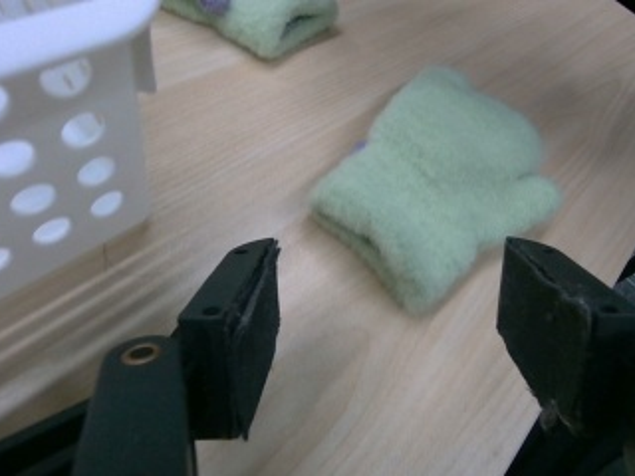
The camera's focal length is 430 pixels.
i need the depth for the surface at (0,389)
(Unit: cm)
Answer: 11.8
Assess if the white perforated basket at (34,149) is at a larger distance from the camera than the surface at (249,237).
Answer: No
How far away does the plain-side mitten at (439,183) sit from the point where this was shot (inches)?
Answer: 6.5
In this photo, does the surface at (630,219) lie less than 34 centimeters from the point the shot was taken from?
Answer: Yes
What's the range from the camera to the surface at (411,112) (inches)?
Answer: 6.9
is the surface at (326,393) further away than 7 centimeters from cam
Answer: Yes
